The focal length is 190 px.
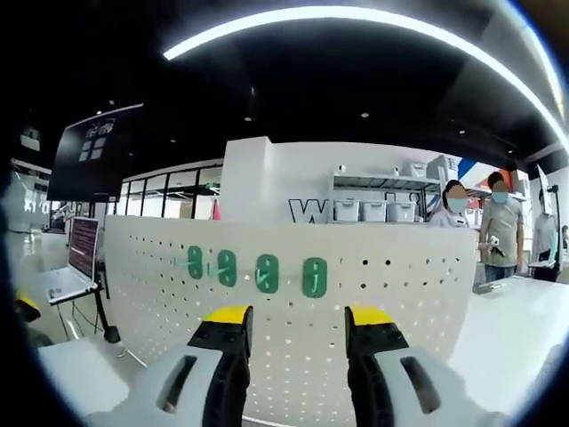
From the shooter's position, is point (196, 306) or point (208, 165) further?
point (208, 165)

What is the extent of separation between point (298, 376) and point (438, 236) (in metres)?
0.249

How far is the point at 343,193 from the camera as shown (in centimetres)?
268.7

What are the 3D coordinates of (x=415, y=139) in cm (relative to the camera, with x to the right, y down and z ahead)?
(197.6, -130.5, 241.0)

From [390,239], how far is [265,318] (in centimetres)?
16.7

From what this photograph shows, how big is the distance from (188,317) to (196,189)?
3990 mm

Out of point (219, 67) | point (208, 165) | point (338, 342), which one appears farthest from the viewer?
point (208, 165)

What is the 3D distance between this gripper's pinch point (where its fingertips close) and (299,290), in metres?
0.069

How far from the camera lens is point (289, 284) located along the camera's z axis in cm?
19.5

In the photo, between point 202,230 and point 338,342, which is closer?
point 338,342

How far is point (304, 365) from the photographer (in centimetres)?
18.5

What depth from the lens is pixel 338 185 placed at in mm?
2513

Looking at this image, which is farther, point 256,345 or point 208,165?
point 208,165

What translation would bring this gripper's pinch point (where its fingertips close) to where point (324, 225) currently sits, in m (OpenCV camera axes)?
(0.019, -0.049, 0.065)

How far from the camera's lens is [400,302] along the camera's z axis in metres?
0.173

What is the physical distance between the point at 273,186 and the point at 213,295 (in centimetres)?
271.3

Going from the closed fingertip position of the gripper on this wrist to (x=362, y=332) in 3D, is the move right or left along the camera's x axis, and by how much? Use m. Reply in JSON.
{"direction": "right", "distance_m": 0.021}

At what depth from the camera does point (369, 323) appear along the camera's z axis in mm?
82

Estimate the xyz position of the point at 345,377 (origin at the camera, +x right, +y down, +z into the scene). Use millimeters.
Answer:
(67, 208, 175)

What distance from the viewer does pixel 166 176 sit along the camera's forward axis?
12.605 feet

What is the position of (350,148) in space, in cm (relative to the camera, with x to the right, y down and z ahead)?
(87.0, -109.9, 268.3)

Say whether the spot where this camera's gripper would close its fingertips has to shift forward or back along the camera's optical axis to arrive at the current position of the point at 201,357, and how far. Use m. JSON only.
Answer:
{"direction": "back", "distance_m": 0.080}

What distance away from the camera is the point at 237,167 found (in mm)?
2718

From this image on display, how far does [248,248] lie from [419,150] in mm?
3301

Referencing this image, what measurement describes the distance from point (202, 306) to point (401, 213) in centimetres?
225.5

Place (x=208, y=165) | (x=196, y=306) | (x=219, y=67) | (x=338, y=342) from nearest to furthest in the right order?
(x=338, y=342), (x=196, y=306), (x=219, y=67), (x=208, y=165)

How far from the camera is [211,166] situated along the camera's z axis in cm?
357.0
